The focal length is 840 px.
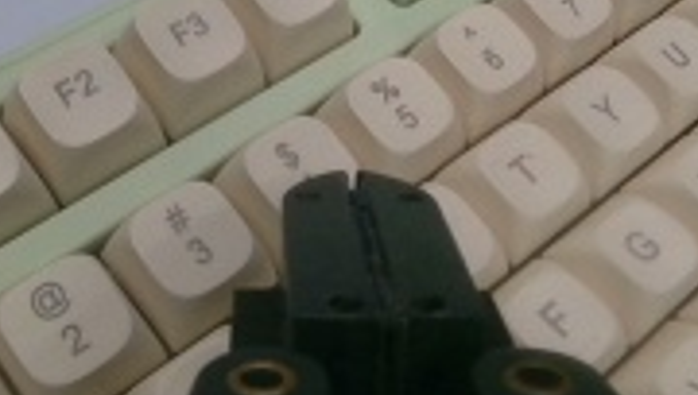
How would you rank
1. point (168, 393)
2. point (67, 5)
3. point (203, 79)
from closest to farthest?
point (168, 393)
point (203, 79)
point (67, 5)

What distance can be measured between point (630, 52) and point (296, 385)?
9.7 cm

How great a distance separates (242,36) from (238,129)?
14mm

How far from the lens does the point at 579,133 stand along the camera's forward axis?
0.133 meters

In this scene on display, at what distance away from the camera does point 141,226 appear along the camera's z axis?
10.8cm

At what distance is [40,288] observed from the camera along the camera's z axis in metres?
0.102

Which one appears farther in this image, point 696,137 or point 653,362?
point 696,137

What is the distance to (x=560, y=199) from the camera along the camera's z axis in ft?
0.416

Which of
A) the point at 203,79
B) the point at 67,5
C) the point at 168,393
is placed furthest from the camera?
the point at 67,5

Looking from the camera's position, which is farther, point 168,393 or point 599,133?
point 599,133

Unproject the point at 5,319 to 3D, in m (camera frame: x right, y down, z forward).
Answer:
(-0.042, 0.015, 0.099)

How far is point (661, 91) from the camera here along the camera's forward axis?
14.2cm

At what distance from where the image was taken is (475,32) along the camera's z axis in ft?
0.445

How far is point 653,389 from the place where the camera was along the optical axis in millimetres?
114

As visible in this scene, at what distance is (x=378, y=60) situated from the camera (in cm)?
13.7

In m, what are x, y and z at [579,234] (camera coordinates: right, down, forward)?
(0.033, 0.005, 0.126)

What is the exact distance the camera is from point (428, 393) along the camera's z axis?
0.076 metres

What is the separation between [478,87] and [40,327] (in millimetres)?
73

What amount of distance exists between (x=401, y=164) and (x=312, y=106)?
0.059 feet

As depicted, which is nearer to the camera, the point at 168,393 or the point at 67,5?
the point at 168,393

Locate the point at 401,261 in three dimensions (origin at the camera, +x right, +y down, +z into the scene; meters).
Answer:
(0.005, 0.006, 0.082)

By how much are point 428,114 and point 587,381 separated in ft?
0.204

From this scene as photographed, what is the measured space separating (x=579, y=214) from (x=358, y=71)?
41 millimetres
